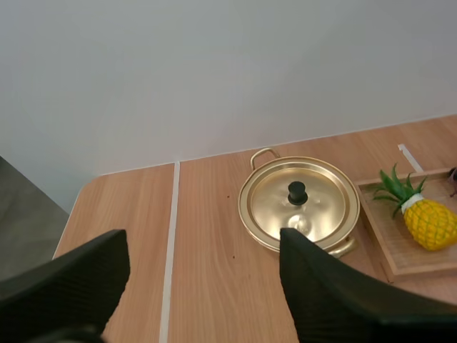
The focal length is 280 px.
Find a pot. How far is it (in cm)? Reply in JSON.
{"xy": [300, 204], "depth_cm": 38.7}
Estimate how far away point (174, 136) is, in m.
0.56
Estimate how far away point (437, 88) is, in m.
0.52
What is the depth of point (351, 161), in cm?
52.6
